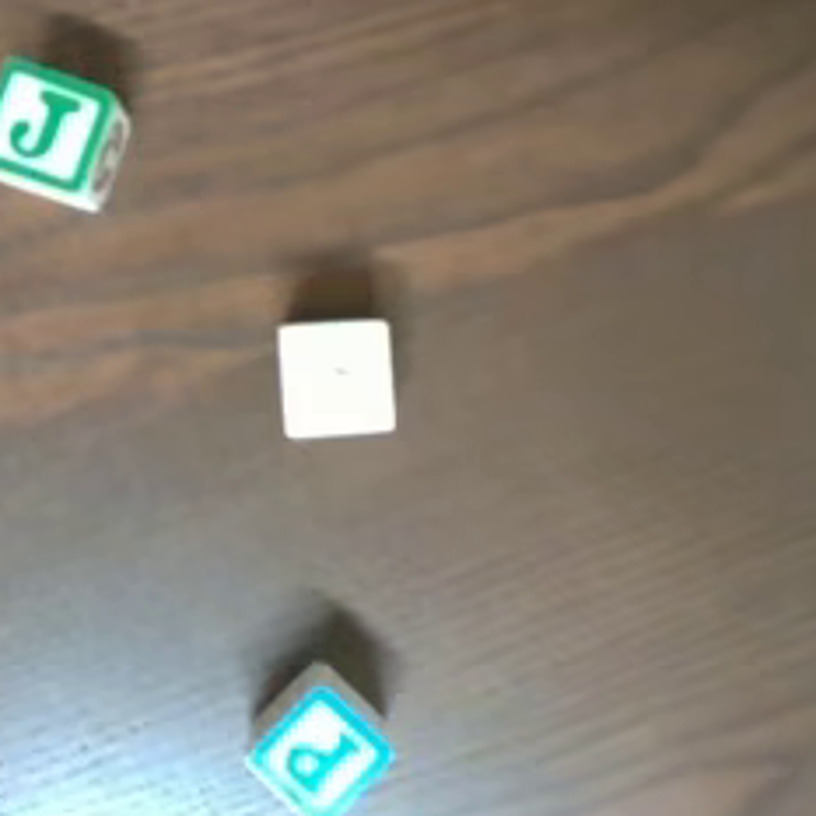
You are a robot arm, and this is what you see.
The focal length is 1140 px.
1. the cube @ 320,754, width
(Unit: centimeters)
around 3.4 centimeters
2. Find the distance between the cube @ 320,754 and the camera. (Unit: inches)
around 12.3 inches
